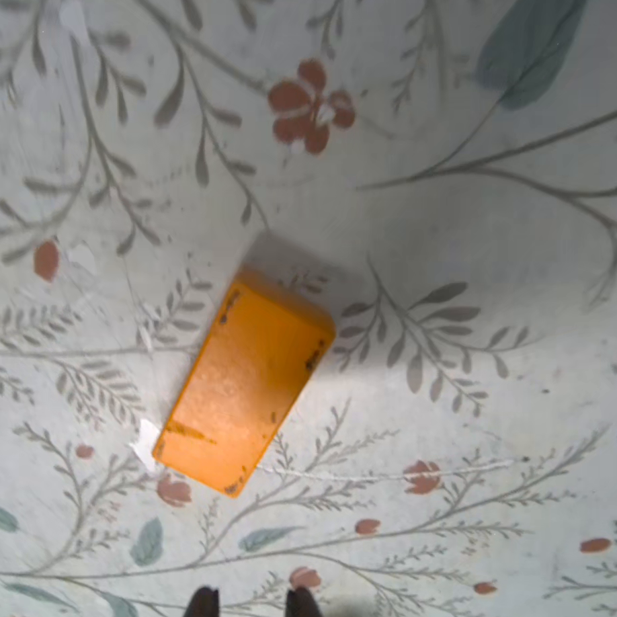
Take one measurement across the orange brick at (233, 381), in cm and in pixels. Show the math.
Real span ≈ 2.7 cm
Endpoints: (196, 361), (288, 411)
Apparent span = √((288 − 196)² + (411 − 361)²) = 105 px
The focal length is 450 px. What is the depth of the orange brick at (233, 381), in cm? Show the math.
Distance from the camera = focal length × real span ÷ apparent span = 450 × 2.7 ÷ 105 = 11.6 cm
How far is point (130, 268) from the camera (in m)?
0.126
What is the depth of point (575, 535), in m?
0.144
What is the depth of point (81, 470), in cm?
15.5
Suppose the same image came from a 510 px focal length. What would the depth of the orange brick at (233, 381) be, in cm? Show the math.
Distance from the camera = focal length × real span ÷ apparent span = 510 × 2.7 ÷ 105 = 13.1 cm
